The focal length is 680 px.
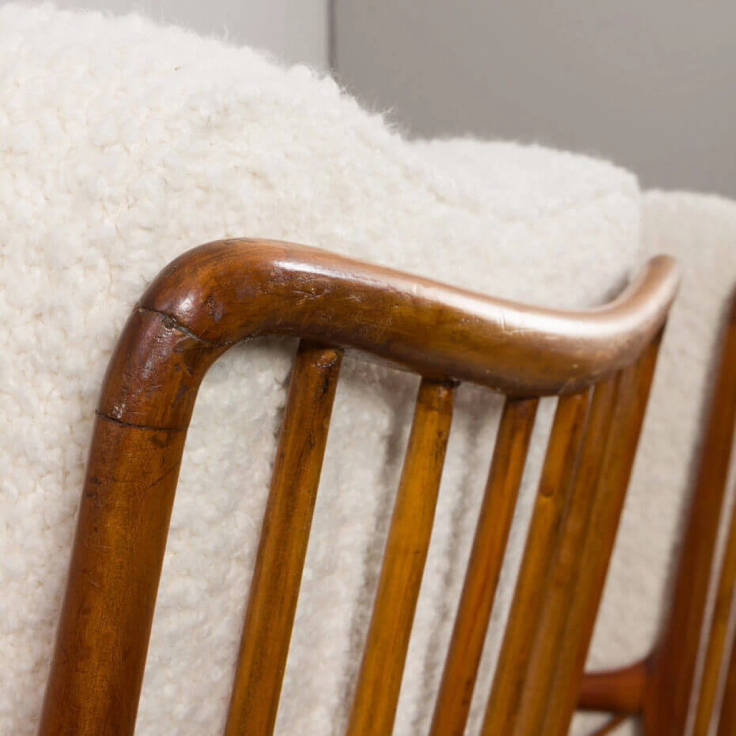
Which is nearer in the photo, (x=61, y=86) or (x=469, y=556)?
(x=61, y=86)

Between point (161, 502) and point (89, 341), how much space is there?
61 mm

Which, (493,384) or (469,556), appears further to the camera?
(469,556)

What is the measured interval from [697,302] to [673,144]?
0.55 m

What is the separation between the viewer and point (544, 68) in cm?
114

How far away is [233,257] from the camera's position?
0.73 feet

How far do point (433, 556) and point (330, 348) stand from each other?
7.0 inches

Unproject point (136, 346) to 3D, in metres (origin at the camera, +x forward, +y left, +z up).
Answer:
(0.21, 0.07, 0.01)

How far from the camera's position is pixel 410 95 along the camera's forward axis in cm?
116

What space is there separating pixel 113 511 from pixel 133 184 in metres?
0.11

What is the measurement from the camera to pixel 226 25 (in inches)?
29.1

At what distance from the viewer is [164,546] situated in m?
0.23

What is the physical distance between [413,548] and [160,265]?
16 cm

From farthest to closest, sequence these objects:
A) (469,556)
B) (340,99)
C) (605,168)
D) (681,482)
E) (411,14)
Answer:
(411,14) > (681,482) > (605,168) > (469,556) > (340,99)

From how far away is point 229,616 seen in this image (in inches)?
11.3

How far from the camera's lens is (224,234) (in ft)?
0.84

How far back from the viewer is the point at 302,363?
0.26m

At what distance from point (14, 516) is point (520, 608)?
0.28 m

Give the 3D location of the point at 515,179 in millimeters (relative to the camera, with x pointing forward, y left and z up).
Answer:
(430, -93, 118)

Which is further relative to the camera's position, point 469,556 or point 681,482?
point 681,482

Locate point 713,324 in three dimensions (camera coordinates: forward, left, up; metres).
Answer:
(0.68, -0.34, 0.04)

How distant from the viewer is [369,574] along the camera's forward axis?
0.36 m

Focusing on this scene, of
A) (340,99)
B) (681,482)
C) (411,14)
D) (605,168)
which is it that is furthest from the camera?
(411,14)
